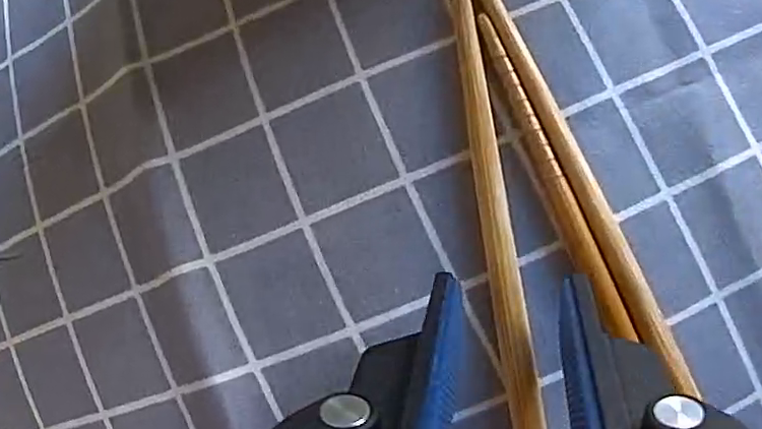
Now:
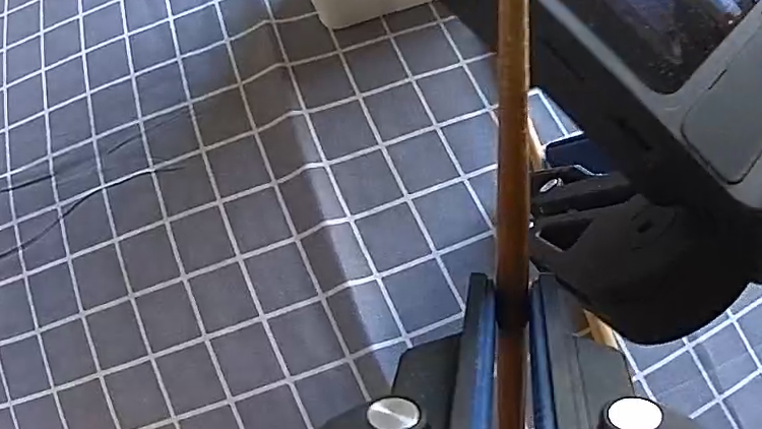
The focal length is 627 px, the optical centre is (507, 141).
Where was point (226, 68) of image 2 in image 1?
[68, 73]
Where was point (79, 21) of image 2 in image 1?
out of view
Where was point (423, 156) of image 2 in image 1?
[380, 244]
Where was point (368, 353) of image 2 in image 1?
out of view
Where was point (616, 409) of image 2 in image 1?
on the gripper
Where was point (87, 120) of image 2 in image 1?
out of view
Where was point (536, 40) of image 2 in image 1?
moved
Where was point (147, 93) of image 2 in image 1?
out of view
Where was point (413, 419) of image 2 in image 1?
on the gripper
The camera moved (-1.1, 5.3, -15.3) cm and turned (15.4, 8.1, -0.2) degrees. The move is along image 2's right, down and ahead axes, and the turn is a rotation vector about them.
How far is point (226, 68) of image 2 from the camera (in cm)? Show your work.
Same point in image 1: (68, 73)
Lens distortion: too large to triangulate
Depth by eye ≈ 28.1 cm
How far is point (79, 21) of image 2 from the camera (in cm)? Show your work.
Same point in image 1: out of view, so can't triangulate
Depth by eye ≈ 28.0 cm
